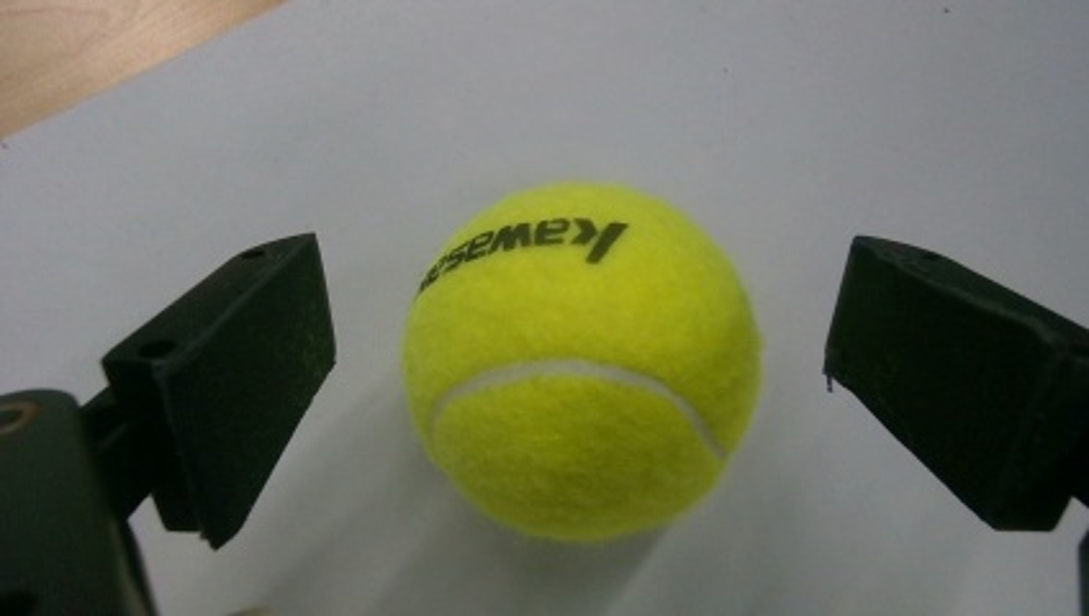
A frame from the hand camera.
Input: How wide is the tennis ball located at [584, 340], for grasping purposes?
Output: 5.8 centimetres.
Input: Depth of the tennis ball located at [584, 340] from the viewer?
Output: 7.8 centimetres.
